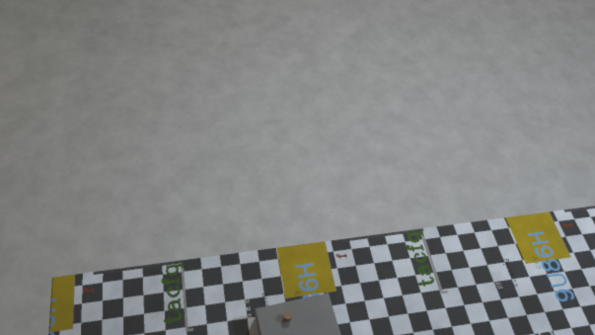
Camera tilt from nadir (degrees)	36
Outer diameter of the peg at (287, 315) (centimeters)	1
